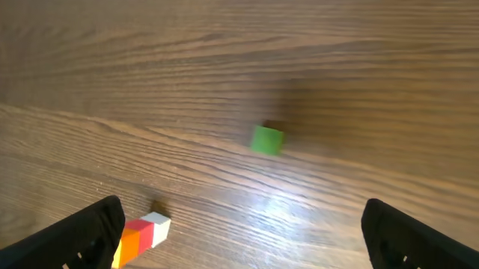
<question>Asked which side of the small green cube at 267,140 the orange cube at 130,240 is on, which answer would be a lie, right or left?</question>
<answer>right</answer>
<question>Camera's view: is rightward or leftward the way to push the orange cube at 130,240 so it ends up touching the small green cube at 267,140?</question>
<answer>rightward</answer>
